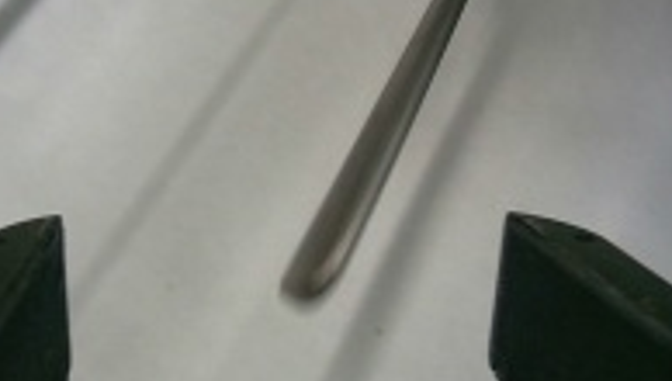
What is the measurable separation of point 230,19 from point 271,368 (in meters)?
0.10

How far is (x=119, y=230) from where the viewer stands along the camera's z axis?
19.2 cm

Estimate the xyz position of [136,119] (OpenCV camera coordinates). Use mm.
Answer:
(-55, -20, 203)

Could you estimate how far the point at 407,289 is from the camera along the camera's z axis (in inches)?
7.99

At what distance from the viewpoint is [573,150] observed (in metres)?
0.23

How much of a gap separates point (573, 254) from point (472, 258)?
11.8cm

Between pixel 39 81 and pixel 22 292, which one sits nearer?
pixel 22 292

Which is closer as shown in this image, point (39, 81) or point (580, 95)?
point (39, 81)

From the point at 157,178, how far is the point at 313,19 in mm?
68

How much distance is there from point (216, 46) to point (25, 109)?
5.7 cm

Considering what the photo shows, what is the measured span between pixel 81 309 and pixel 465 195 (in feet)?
0.36

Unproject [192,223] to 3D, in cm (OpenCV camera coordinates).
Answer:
(-3.8, 0.9, 19.7)

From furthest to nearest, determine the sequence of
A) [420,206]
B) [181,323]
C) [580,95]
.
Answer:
[580,95] → [420,206] → [181,323]

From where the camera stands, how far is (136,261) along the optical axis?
0.623 feet

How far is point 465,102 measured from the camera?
22.7 cm

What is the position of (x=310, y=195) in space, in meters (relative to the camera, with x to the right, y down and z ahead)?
(-0.008, 0.002, 0.207)

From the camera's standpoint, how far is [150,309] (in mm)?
186

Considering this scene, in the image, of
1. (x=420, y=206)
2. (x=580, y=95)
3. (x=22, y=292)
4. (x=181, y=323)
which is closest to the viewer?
(x=22, y=292)

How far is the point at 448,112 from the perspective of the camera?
224 mm

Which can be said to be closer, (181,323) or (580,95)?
(181,323)

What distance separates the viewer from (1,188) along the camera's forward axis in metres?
0.19

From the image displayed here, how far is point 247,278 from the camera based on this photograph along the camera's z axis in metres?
0.20

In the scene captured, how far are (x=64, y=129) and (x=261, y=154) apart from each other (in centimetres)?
5.4
